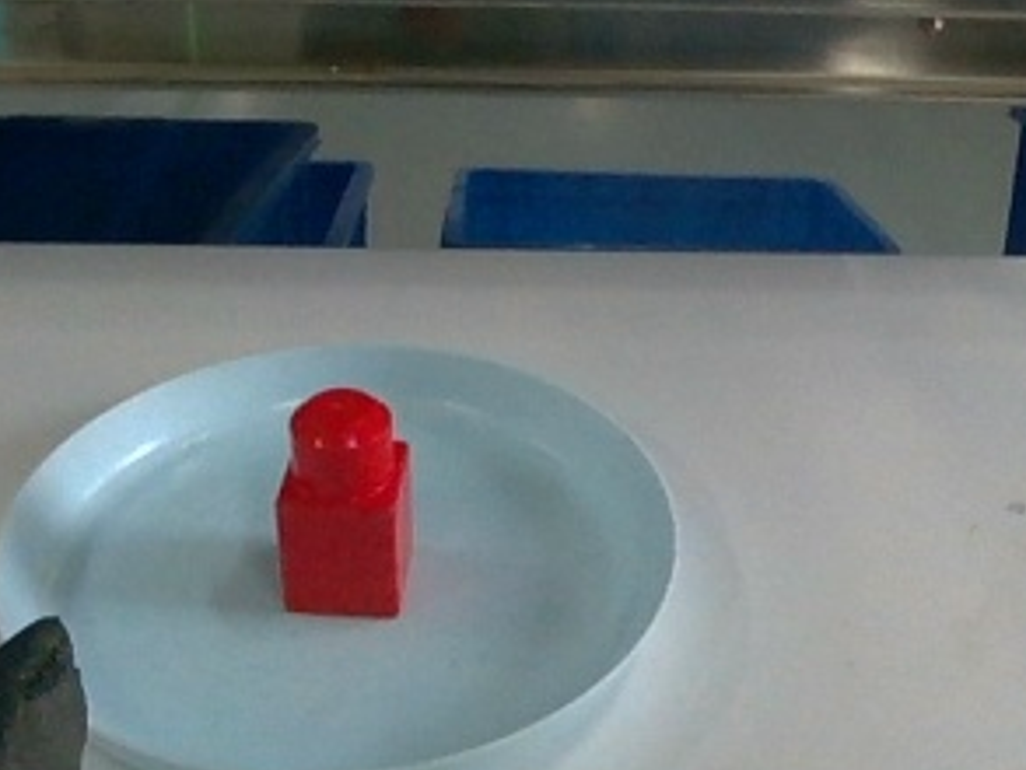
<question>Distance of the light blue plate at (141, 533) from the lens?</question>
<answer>~401 millimeters</answer>
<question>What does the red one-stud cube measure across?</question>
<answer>~33 millimeters</answer>
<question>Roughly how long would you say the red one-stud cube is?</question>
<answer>~61 millimeters</answer>
